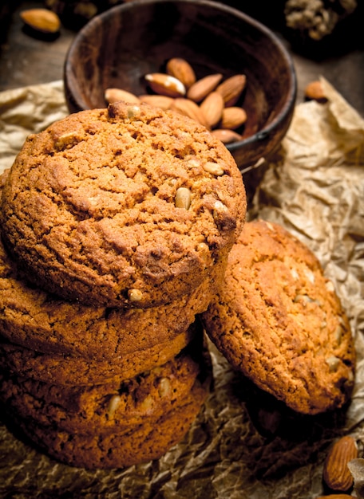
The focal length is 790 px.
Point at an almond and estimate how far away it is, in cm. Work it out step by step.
Position in the image: (339, 464)
Edge pixels: (334, 489), (346, 435)
Apparent size = √((346 - 334)² + (489 - 435)²) = 55 px
Physical size ≈ 2.2 cm
Depth = focal length · physical size / apparent size = 790 · 2.2 / 55 = 31.6 cm
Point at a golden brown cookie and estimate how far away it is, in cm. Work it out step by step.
Position in the image: (120, 442)
Edge pixels: (43, 451), (193, 421)
Apparent size = √((193 - 43)² + (451 - 421)²) = 153 px
Physical size ≈ 6.2 cm
Depth = focal length · physical size / apparent size = 790 · 6.2 / 153 = 32.0 cm
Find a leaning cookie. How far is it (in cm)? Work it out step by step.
Position in the image: (283, 322)
Edge pixels: (242, 233), (325, 410)
Apparent size = √((325 - 242)² + (410 - 233)²) = 195 px
Physical size ≈ 7.6 cm
Depth = focal length · physical size / apparent size = 790 · 7.6 / 195 = 30.8 cm
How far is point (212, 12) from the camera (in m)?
0.407
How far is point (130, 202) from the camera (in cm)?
26.9
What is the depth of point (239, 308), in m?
0.298
